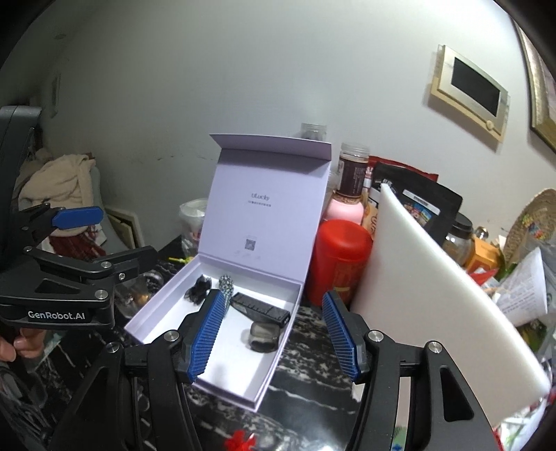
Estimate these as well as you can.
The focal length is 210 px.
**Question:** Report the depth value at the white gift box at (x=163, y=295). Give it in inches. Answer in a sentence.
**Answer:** The white gift box at (x=163, y=295) sits 13.1 inches from the camera.

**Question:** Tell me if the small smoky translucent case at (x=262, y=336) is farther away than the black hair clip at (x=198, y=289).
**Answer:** no

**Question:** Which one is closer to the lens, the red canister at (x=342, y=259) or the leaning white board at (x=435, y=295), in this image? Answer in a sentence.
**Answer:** From the camera's viewpoint, the closer of the red canister at (x=342, y=259) and the leaning white board at (x=435, y=295) is the leaning white board.

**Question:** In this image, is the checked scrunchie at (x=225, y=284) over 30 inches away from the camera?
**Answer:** no

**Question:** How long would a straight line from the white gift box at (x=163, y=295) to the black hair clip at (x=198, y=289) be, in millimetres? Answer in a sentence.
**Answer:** As the crow flies, the white gift box at (x=163, y=295) to the black hair clip at (x=198, y=289) is 70 millimetres.

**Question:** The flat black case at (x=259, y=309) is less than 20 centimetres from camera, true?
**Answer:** no

